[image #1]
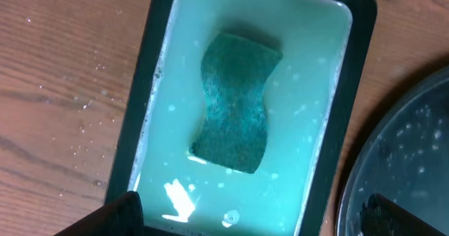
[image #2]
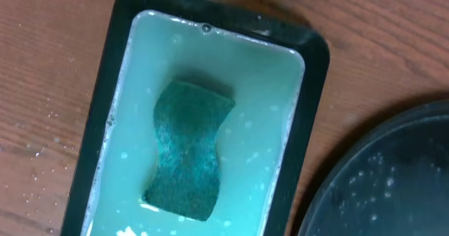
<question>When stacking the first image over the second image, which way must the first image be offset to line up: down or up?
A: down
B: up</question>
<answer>A</answer>
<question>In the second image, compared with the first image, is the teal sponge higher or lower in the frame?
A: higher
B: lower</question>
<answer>B</answer>
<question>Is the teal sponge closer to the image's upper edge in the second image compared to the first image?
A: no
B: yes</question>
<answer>A</answer>
